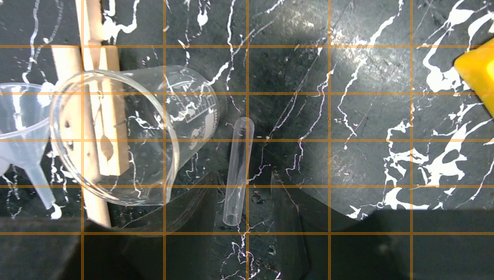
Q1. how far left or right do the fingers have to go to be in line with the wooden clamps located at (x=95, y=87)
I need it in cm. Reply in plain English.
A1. I'd say 8.7 cm left.

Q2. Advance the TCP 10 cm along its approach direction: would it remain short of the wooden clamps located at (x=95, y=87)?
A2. nope

